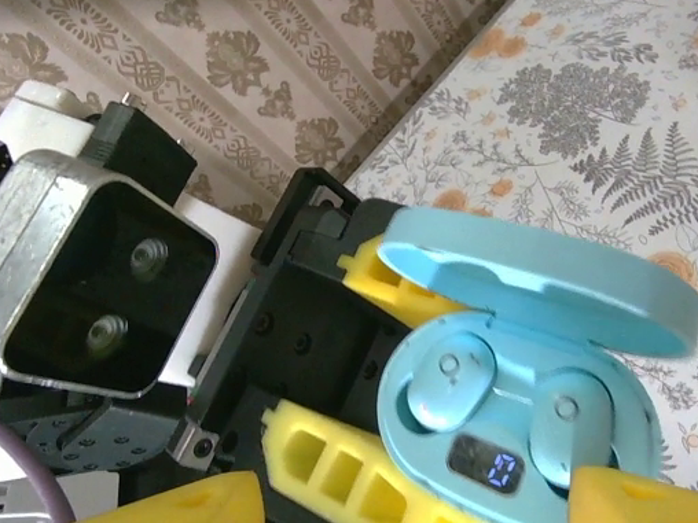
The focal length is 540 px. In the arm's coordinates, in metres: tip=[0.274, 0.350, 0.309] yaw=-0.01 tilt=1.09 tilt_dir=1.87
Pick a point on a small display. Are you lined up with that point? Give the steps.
Small display: at (484, 464)
Spot straight below the gripper: (449, 507)
Offset right in the image ≈ 0.009 m
Offset up in the image ≈ 0.007 m
Image right, in the arm's axes = (cos(yaw), sin(yaw)) = (cos(-0.01), sin(-0.01)) = (1.000, -0.010)
Image up, in the arm's axes = (-sin(yaw), cos(yaw)) = (0.010, 1.000)
Move = offset right · image right + offset up · image up = 0.009 · (1.000, -0.010) + 0.007 · (0.010, 1.000) = (0.009, 0.007) m
Target = tip + move = (0.274, 0.350) + (0.009, 0.007) = (0.283, 0.357) m
Distance to move = √(0.009² + 0.007²) = 0.011 m
Lined up (within 0.02 m)? 0.011 < 0.02, so yes
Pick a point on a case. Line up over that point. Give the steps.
Case: at (529, 430)
Spot straight below the gripper: (449, 507)
Offset right in the image ≈ 0.019 m
Offset up in the image ≈ 0.011 m
Image right, in the arm's axes = (cos(yaw), sin(yaw)) = (cos(-0.01), sin(-0.01)) = (1.000, -0.010)
Image up, in the arm's axes = (-sin(yaw), cos(yaw)) = (0.010, 1.000)
Move = offset right · image right + offset up · image up = 0.019 · (1.000, -0.010) + 0.011 · (0.010, 1.000) = (0.019, 0.011) m
Target = tip + move = (0.274, 0.350) + (0.019, 0.011) = (0.293, 0.361) m
Distance to move = √(0.019² + 0.011²) = 0.022 m
Lined up to begin with (within 0.02 m)? 0.022 ≥ 0.02, so no
